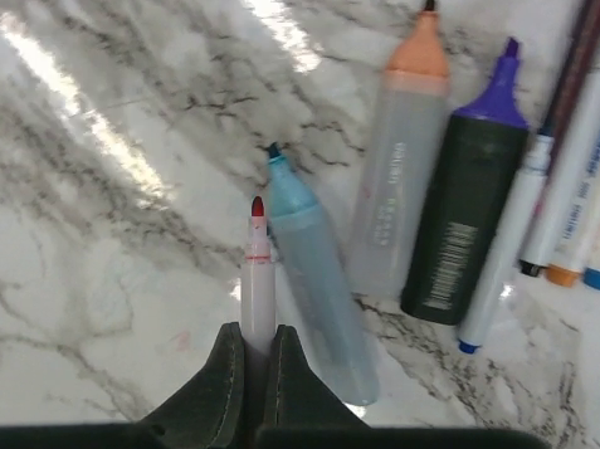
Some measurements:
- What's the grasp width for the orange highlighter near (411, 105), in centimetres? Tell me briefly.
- From the image, the width of the orange highlighter near (411, 105) is estimated at 2.3cm.
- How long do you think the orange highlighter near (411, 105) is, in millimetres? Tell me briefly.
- Judging from the image, the orange highlighter near (411, 105) is about 102mm long.
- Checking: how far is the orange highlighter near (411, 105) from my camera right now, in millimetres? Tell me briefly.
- The orange highlighter near (411, 105) lies at roughly 164mm from the camera.
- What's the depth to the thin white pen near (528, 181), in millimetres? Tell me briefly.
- The camera is separated from the thin white pen near (528, 181) by 163mm.
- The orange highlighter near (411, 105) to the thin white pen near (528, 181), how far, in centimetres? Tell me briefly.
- distance from the orange highlighter near (411, 105) to the thin white pen near (528, 181) is roughly 4.7cm
